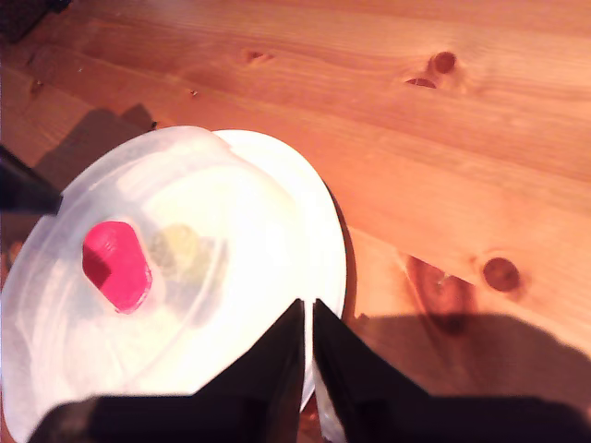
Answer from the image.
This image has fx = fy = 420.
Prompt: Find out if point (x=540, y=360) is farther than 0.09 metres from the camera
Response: yes

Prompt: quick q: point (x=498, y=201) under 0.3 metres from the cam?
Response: yes

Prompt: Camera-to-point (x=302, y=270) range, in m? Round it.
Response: 0.19 metres

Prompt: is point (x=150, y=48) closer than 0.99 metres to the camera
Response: yes

